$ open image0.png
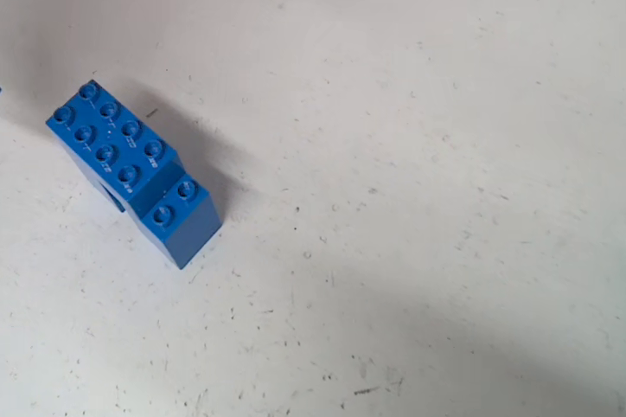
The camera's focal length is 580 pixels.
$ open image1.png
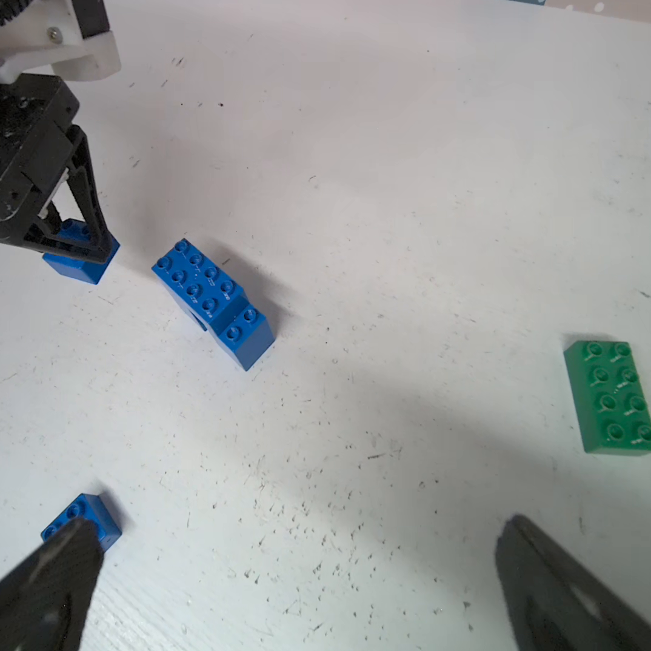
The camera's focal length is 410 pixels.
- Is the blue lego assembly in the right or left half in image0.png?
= left
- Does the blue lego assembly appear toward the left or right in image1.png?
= left
